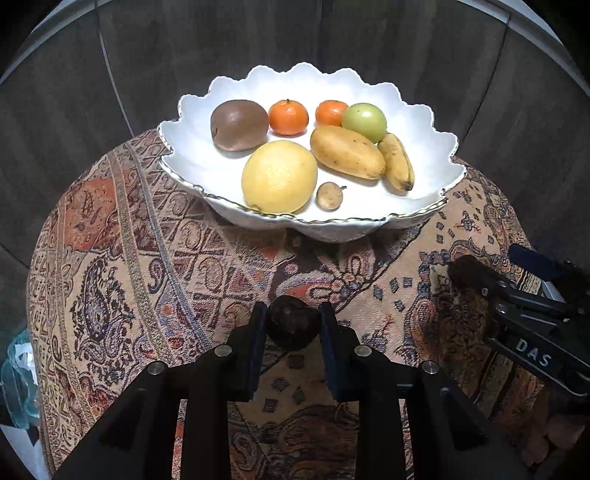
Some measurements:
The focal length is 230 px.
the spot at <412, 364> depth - 0.128 metres
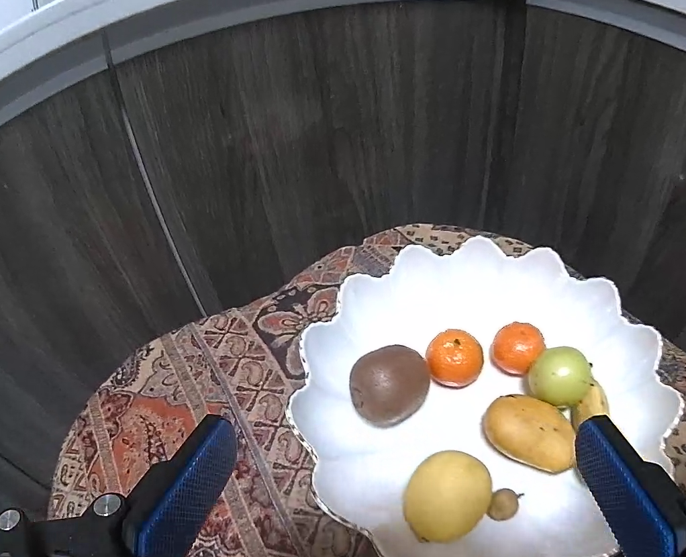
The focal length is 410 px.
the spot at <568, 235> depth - 0.479 metres
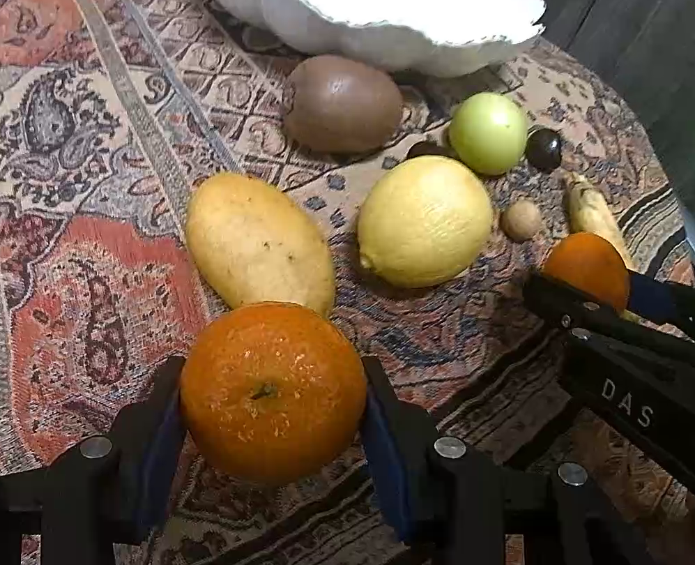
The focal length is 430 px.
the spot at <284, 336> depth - 0.097 metres
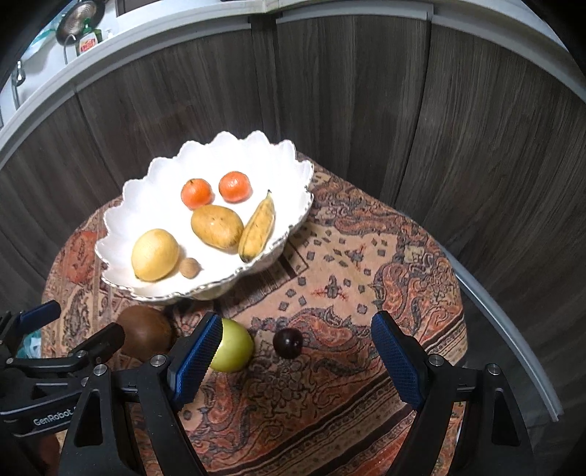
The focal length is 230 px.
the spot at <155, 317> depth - 0.179 metres
